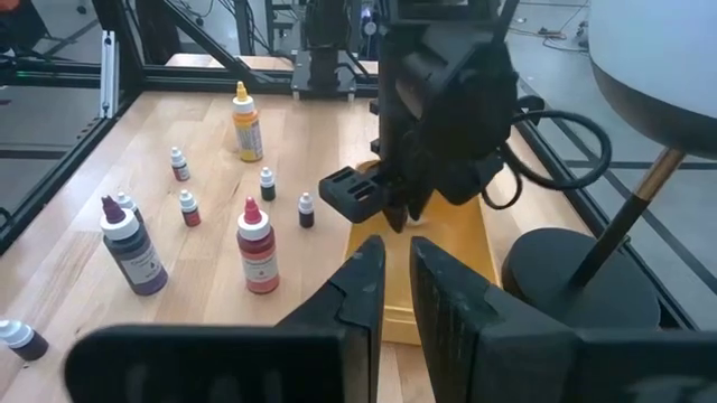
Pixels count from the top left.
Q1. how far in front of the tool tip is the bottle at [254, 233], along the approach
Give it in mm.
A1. 195 millimetres

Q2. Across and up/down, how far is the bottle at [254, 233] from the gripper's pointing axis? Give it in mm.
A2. 102 millimetres to the left, then 86 millimetres down

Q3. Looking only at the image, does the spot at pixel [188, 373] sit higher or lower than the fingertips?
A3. lower

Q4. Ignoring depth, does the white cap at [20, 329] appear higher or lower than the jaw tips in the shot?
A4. lower

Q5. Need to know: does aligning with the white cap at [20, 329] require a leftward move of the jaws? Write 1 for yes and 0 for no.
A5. 1

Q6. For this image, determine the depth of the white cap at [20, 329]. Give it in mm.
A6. 299 millimetres

